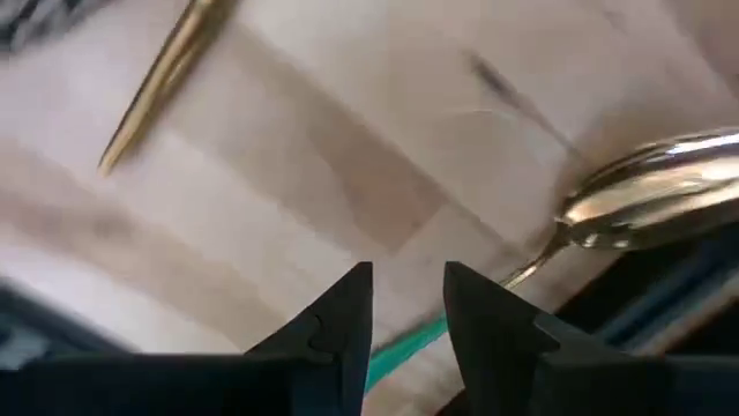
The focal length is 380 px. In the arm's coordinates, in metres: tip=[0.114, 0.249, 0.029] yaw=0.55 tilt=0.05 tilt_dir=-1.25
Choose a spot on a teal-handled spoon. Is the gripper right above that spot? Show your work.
Teal-handled spoon: at (601, 220)
Spot straight below the gripper: (400, 218)
Gap right in the picture ≈ 0.073 m
Gap up in the picture ≈ 0.003 m
Picture right, in the arm's axes = (cos(yaw), sin(yaw)) = (cos(0.55), sin(0.55)) = (0.853, 0.523)
Picture up, in the arm's axes = (-sin(yaw), cos(yaw)) = (-0.523, 0.853)
Move = gap right × picture right + gap up × picture up = 0.073 × (0.853, 0.523) + 0.003 × (-0.523, 0.853) = (0.061, 0.041) m
New position = tip + move = (0.114, 0.249) + (0.061, 0.041) = (0.175, 0.290) m
Length of the move = √(0.061² + 0.041²) = 0.073 m
Lined up (within 0.02 m)? 0.073 ≥ 0.02, so no
